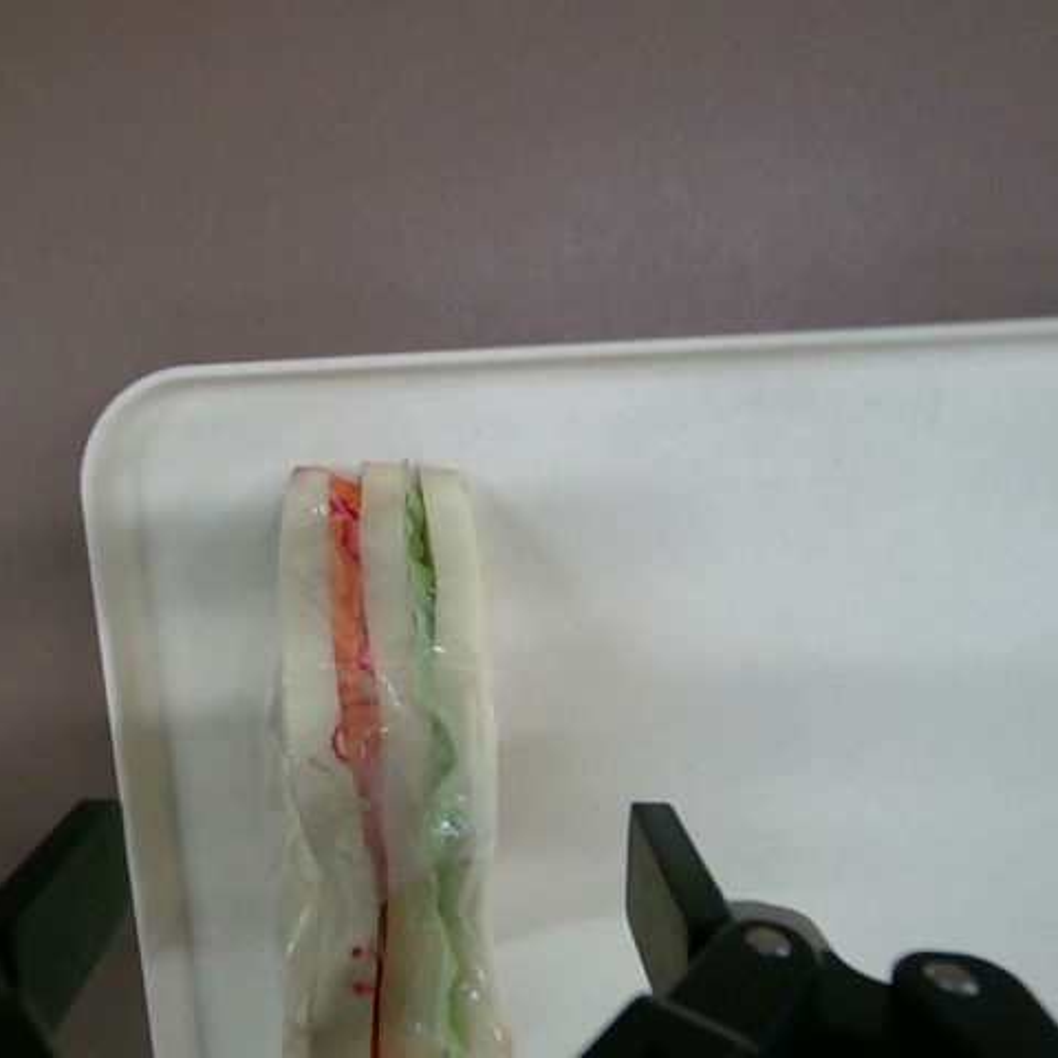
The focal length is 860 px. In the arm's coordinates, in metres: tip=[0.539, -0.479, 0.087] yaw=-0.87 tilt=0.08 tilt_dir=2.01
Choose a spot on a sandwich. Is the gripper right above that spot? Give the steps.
Sandwich: at (389, 750)
Where the gripper would land: (404, 747)
Error right in the picture ≈ -0.003 m
Error up in the picture ≈ -0.001 m
Picture right, in the arm's axes = (cos(yaw), sin(yaw)) = (cos(-0.87), sin(-0.87)) = (0.645, -0.764)
Picture up, in the arm's axes = (-sin(yaw), cos(yaw)) = (0.764, 0.645)
Move = error right × picture right + error up × picture up = -0.003 × (0.645, -0.764) + (-0.001) × (0.764, 0.645) = (-0.003, 0.002) m
Goal = tip + move = (0.539, -0.479) + (-0.003, 0.002) = (0.536, -0.477) m
Distance to move = √((-0.003)² + 0.002²) = 0.004 m
Lined up (within 0.02 m)? 0.004 < 0.02, so yes
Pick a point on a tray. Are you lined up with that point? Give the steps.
Tray: at (838, 620)
Where the gripper would land: (404, 747)
Error right in the picture ≈ 0.116 m
Error up in the picture ≈ 0.018 m
Picture right, in the arm's axes = (cos(yaw), sin(yaw)) = (cos(-0.87), sin(-0.87)) = (0.645, -0.764)
Picture up, in the arm's axes = (-sin(yaw), cos(yaw)) = (0.764, 0.645)
Move = error right × picture right + error up × picture up = 0.116 × (0.645, -0.764) + 0.018 × (0.764, 0.645) = (0.089, -0.077) m
Goal = tip + move = (0.539, -0.479) + (0.089, -0.077) = (0.628, -0.556) m
Distance to move = √(0.089² + (-0.077)²) = 0.118 m
Lined up (within 0.02 m)? 0.118 ≥ 0.02, so no
